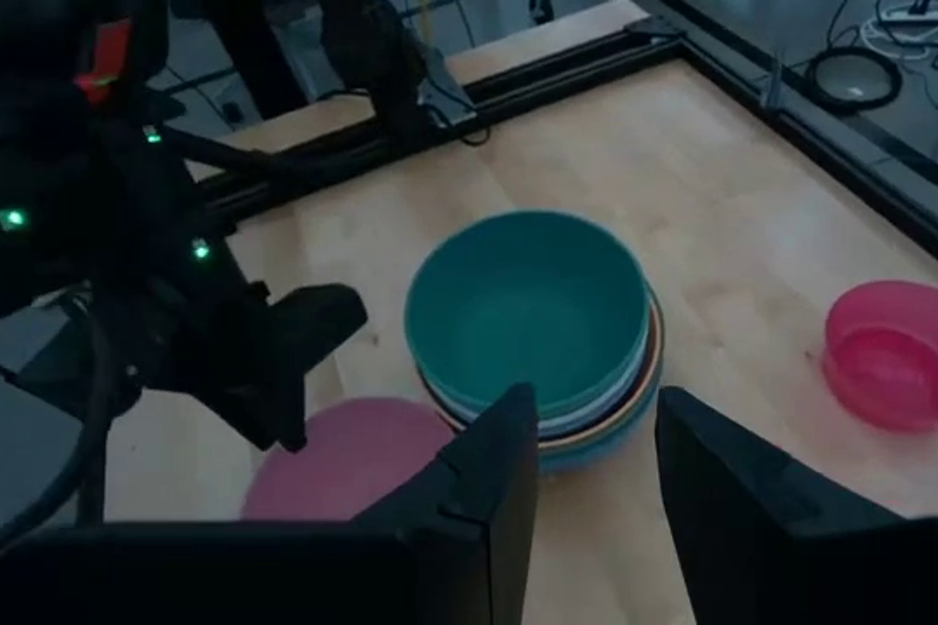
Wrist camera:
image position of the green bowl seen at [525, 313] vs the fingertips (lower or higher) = higher
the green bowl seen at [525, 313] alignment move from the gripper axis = 2cm to the left / 8cm down
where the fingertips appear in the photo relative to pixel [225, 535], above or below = above
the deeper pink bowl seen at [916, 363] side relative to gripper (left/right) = right
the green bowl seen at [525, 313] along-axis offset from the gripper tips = 27cm
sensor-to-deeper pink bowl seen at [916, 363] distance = 44cm
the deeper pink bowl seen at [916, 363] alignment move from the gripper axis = 28cm to the right / 13cm down
